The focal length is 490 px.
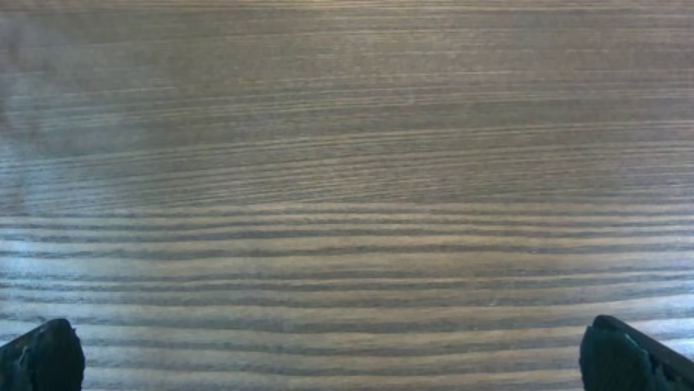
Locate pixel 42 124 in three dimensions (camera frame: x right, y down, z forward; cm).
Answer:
(-14.2, -3.3, 22.1)

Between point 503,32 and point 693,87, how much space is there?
0.106m

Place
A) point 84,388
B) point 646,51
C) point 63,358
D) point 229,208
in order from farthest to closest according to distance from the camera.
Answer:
1. point 646,51
2. point 229,208
3. point 84,388
4. point 63,358

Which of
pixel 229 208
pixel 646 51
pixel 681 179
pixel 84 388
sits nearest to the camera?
pixel 84 388

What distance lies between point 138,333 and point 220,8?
17.4 centimetres

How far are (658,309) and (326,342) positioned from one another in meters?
0.140

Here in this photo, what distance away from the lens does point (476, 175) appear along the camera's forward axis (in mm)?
229

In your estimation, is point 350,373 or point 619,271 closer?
point 350,373

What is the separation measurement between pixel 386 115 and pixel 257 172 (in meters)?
0.070

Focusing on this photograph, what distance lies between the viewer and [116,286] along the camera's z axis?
192 mm

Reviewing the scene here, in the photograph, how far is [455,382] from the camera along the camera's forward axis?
18.8 cm

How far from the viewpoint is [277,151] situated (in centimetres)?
22.5

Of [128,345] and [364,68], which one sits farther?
[364,68]

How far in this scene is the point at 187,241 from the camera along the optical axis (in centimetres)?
20.2

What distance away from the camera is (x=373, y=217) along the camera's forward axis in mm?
215

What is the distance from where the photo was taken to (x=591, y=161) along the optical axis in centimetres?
23.8

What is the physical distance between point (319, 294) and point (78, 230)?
0.339 feet

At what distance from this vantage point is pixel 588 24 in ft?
0.921

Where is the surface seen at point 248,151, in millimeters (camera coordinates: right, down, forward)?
(-46, -21, 224)

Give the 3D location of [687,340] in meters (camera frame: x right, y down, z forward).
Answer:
(0.139, 0.059, 0.203)

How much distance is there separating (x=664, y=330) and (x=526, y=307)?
5.8 cm

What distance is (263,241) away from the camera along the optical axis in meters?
0.205

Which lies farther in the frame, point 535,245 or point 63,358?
point 535,245
